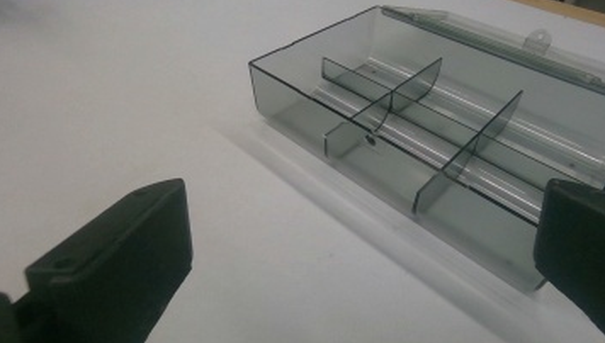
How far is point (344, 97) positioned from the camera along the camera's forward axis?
25.8 centimetres

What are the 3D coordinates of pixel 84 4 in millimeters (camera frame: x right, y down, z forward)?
(-225, -173, 390)

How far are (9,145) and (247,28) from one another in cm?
20.8

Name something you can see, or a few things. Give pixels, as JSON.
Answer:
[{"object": "clear grey compartment box", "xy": [447, 124]}]

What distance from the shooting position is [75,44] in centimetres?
32.7

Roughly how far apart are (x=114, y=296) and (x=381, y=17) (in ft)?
0.880

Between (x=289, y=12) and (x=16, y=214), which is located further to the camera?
(x=289, y=12)

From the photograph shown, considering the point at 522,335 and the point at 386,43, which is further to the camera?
the point at 386,43

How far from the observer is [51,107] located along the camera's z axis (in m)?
0.262

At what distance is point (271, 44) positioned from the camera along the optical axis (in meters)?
0.325

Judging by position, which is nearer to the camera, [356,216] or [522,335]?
[522,335]

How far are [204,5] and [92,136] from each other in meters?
0.210

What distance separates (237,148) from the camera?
0.754 feet

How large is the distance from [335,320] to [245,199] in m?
0.080

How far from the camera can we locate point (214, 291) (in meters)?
0.165

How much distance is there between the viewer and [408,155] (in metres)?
0.158

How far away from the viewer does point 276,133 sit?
0.787 feet

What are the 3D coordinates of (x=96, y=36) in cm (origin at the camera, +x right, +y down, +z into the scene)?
(-18.5, -12.1, 33.9)
